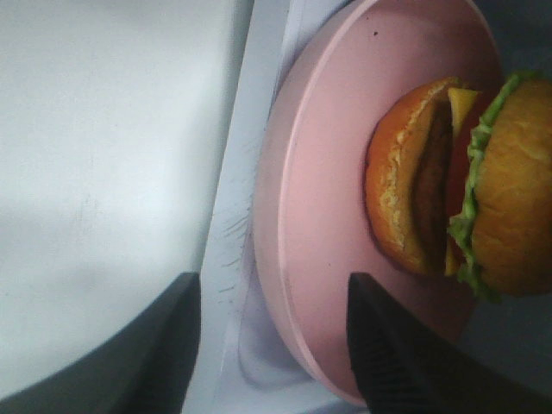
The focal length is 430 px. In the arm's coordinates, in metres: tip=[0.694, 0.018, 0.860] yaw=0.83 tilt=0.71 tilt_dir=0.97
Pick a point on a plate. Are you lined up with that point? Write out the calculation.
Plate: pixel (336, 128)
Where the gripper would land if lowered straight down: (116, 208)
Offset right in the picture ≈ 0.093 m
Offset up in the picture ≈ 0.035 m
Picture right, in the arm's axes = (cos(yaw), sin(yaw)) = (cos(0.83), sin(0.83)) = (0.675, 0.738)
Picture up, in the arm's axes = (-sin(yaw), cos(yaw)) = (-0.738, 0.675)
Move = offset right * picture right + offset up * picture up = 0.093 * (0.675, 0.738) + 0.035 * (-0.738, 0.675) = (0.037, 0.092) m
Goal = tip + move = (0.694, 0.018) + (0.037, 0.092) = (0.731, 0.110) m
Distance to move = sqrt(0.037^2 + 0.092^2) = 0.099 m
Lined up (within 0.02 m)? 0.099 >= 0.02, so no
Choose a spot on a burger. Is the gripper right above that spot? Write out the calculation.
Burger: pixel (457, 190)
Where the gripper would land if lowered straight down: (116, 208)
Offset right in the picture ≈ 0.123 m
Offset up in the picture ≈ 0.008 m
Picture right, in the arm's axes = (cos(yaw), sin(yaw)) = (cos(0.83), sin(0.83)) = (0.675, 0.738)
Picture up, in the arm's axes = (-sin(yaw), cos(yaw)) = (-0.738, 0.675)
Move = offset right * picture right + offset up * picture up = 0.123 * (0.675, 0.738) + 0.008 * (-0.738, 0.675) = (0.077, 0.096) m
Goal = tip + move = (0.694, 0.018) + (0.077, 0.096) = (0.771, 0.114) m
Distance to move = sqrt(0.077^2 + 0.096^2) = 0.123 m
Lined up (within 0.02 m)? 0.123 >= 0.02, so no
